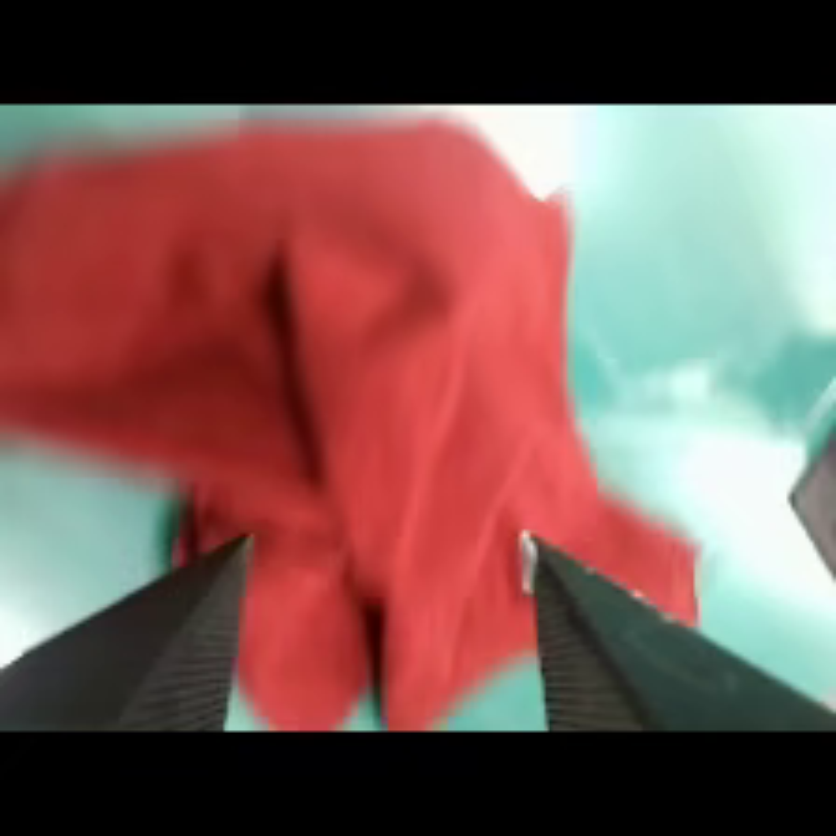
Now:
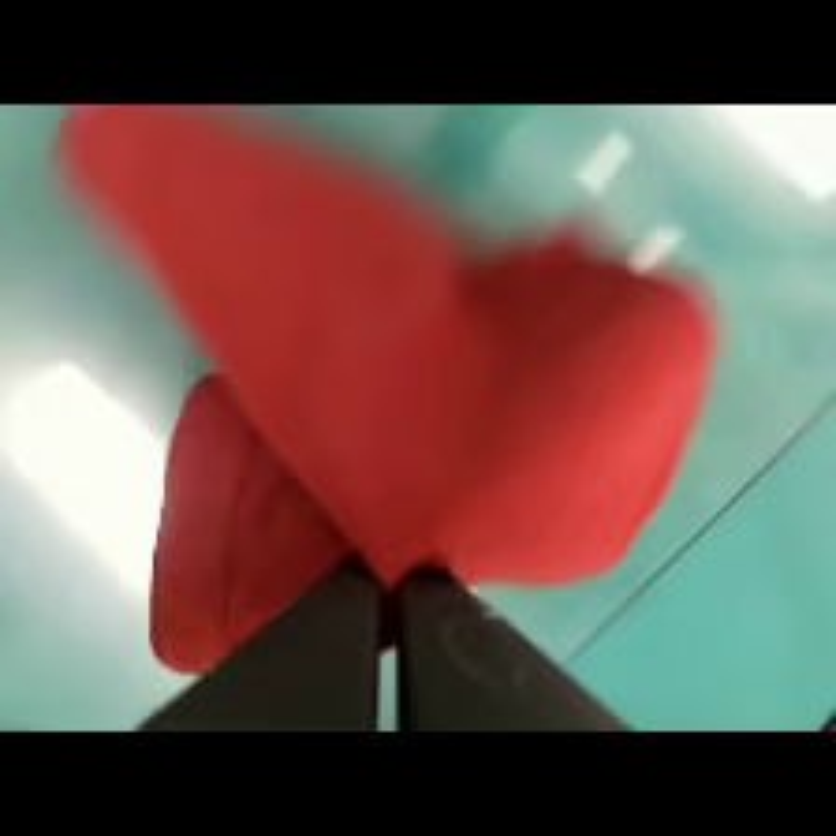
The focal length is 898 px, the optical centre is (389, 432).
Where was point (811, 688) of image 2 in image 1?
out of view
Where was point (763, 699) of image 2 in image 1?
out of view
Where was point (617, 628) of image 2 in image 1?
out of view
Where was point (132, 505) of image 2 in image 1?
out of view
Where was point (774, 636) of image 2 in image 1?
out of view
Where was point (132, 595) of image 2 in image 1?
out of view
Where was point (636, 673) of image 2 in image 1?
out of view
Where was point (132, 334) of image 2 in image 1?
out of view
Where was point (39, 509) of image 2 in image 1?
out of view
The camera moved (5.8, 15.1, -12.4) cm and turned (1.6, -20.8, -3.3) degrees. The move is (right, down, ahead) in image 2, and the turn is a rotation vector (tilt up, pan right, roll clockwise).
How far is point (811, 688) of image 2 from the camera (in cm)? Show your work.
Same point in image 1: out of view, so can't triangulate
Estimated depth ≈ 55.3 cm
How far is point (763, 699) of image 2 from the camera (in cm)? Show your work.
Same point in image 1: out of view, so can't triangulate
Estimated depth ≈ 54.8 cm
